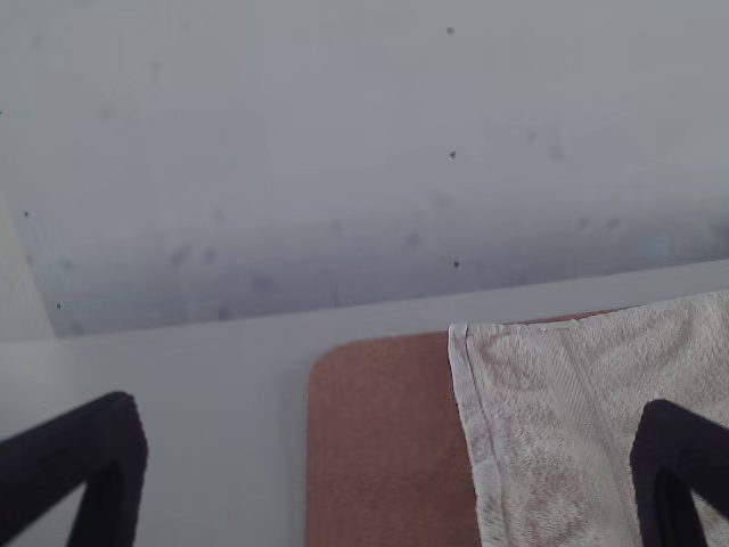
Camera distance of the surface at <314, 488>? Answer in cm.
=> 34.2cm
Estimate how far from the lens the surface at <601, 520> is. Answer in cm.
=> 30.2cm
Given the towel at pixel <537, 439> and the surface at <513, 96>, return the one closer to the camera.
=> the towel at pixel <537, 439>
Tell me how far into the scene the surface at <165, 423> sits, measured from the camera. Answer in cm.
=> 39.5cm
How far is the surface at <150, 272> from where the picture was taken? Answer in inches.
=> 30.6in
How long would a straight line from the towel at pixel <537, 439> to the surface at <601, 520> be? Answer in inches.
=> 2.8in
